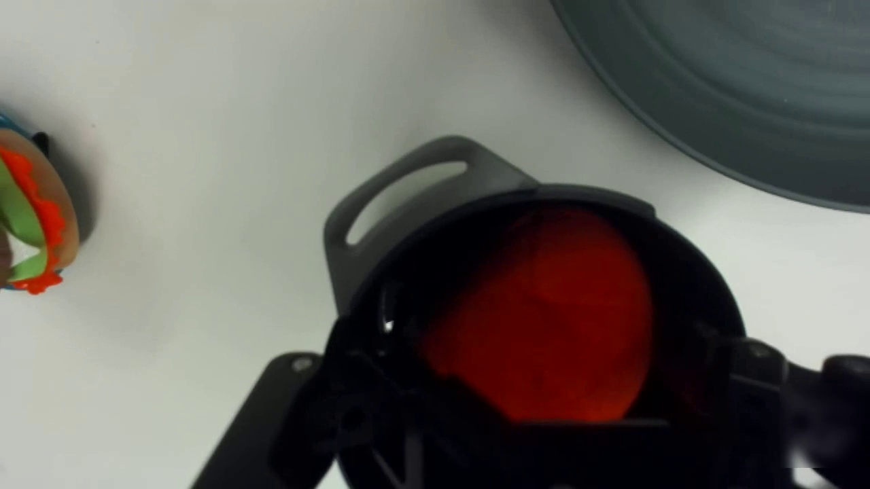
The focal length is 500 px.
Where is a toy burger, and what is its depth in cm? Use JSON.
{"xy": [37, 214], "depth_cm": 20.7}
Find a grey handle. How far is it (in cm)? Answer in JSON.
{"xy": [491, 170], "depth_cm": 19.3}
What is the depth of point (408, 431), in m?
0.095
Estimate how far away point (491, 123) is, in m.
0.197
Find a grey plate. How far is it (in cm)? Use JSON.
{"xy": [738, 73], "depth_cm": 16.8}
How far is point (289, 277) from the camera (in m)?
0.237
